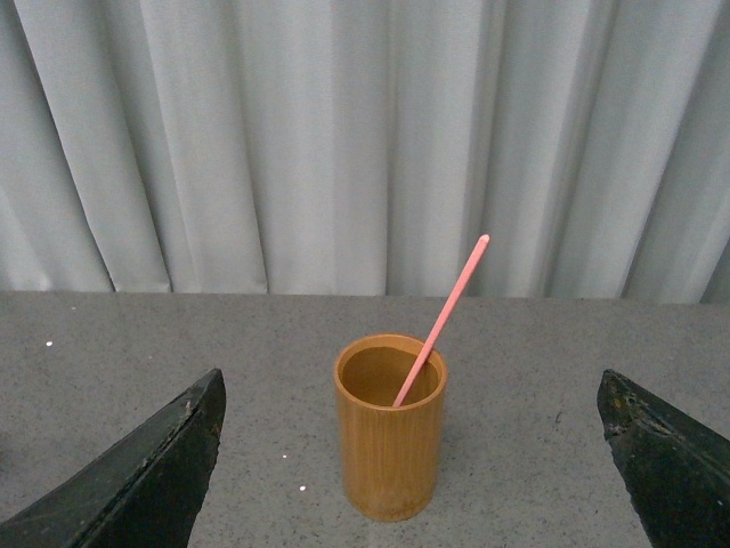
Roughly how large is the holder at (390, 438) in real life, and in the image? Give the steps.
Actual span: about 14.9 cm
Opposite edges: (390, 333), (390, 521)
Apparent span = 521 - 333 = 188 px
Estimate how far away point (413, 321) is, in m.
0.60
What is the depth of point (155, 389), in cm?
48.9
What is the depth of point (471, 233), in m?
0.63
